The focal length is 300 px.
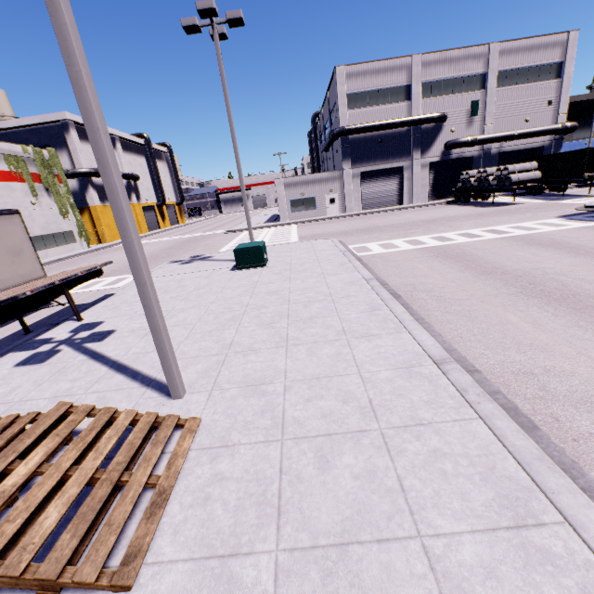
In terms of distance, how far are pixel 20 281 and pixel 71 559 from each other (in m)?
12.5

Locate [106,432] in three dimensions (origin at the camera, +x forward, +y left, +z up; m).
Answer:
(4.00, 2.57, -1.82)

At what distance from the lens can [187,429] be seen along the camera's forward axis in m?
4.02

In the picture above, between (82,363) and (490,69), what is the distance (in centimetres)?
4353

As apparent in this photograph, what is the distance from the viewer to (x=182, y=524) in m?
2.94

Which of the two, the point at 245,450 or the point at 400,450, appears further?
the point at 245,450

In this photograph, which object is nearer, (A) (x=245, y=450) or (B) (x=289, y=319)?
(A) (x=245, y=450)

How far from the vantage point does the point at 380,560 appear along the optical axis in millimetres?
2449

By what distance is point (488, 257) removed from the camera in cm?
1124

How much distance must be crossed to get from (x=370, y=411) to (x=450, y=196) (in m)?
38.8

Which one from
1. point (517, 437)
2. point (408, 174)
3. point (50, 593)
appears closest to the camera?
point (50, 593)

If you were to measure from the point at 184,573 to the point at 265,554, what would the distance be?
2.31ft

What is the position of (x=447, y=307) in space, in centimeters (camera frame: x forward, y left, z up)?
(752, -382, -27)

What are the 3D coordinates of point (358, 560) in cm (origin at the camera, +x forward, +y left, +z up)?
(247, -51, -219)

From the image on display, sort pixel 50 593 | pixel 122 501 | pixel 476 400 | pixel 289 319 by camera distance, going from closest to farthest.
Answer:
pixel 50 593, pixel 122 501, pixel 476 400, pixel 289 319

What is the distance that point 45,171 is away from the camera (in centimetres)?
3183

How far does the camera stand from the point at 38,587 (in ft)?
8.01

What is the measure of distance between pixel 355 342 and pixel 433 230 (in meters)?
15.2

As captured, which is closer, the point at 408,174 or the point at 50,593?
the point at 50,593

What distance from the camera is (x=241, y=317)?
797 cm

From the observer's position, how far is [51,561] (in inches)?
98.2

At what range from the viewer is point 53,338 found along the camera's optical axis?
27.6 feet

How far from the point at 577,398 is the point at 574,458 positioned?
1207mm
